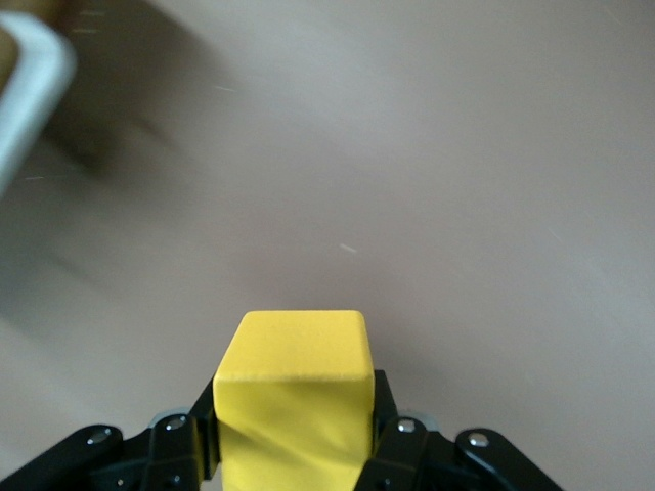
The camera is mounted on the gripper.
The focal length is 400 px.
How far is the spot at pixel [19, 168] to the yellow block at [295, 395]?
Looks like 0.420 m.
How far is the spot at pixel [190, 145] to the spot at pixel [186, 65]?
Looks like 0.072 m.
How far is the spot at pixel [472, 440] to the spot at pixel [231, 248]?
Looks like 0.317 m.
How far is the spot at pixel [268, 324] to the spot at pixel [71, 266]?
Looks like 0.346 m.
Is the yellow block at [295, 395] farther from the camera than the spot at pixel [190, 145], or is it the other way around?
The spot at pixel [190, 145] is more distant.
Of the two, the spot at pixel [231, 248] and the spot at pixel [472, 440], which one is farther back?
The spot at pixel [231, 248] sits farther back.
